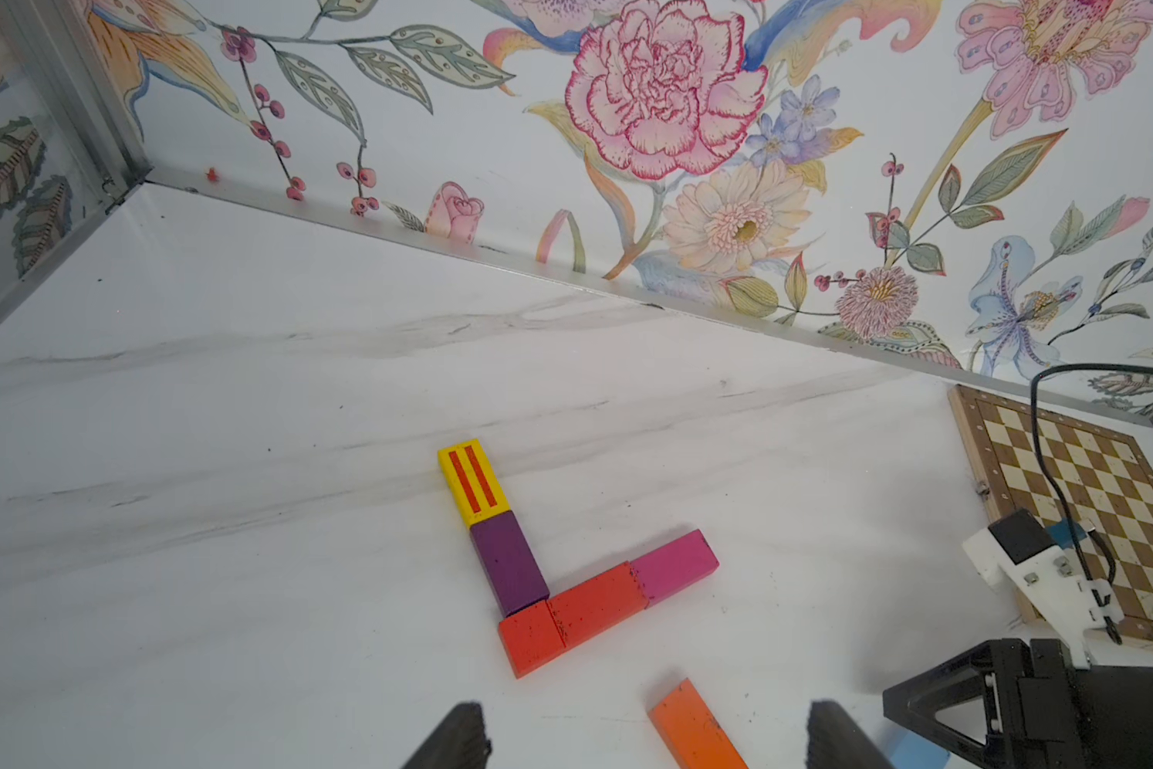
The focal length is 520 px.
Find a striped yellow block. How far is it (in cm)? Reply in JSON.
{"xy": [466, 465], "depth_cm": 35.1}
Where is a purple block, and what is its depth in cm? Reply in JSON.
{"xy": [497, 536], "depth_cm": 32.9}
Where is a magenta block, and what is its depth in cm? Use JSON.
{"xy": [677, 562], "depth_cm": 35.4}
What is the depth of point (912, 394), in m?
0.552
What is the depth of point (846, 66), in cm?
41.2
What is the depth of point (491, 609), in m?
0.319
